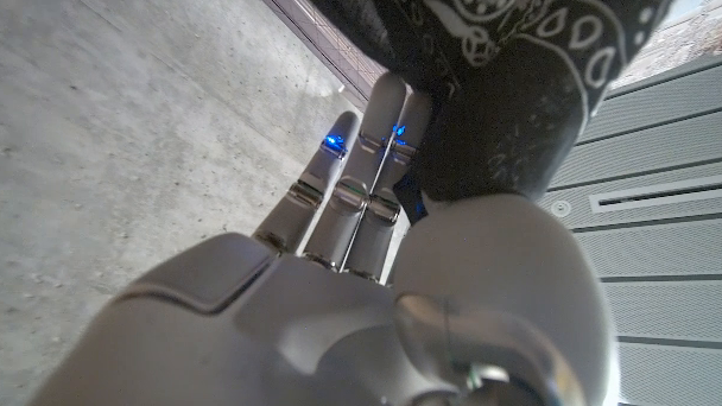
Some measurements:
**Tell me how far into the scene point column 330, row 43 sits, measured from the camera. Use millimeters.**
About 644 mm.

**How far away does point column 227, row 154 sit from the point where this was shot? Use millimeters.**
About 557 mm.

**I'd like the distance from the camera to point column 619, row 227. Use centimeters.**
About 107.8 cm.

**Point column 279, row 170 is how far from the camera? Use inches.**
About 26.0 in.

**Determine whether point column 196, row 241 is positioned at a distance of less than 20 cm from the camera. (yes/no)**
No.

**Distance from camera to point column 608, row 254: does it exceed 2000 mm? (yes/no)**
No.

